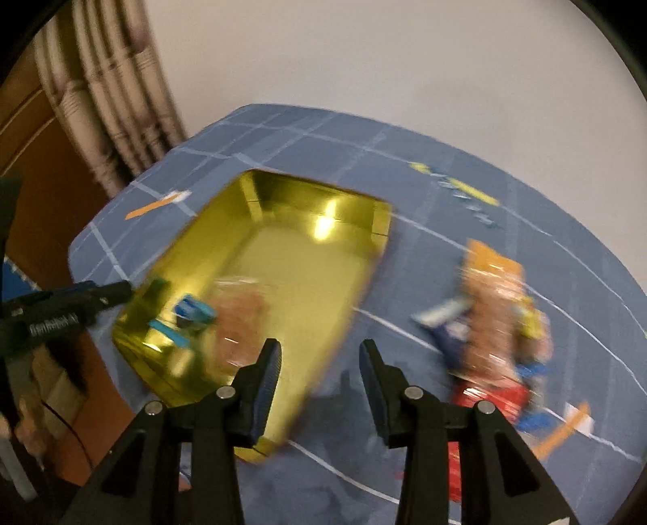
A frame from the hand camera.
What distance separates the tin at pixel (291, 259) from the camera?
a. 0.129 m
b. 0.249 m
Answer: b
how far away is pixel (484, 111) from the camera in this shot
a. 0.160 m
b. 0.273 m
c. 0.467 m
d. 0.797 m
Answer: b
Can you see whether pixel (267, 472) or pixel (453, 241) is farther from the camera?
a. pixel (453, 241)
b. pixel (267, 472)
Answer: a
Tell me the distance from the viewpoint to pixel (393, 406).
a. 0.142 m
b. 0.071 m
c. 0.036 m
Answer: b
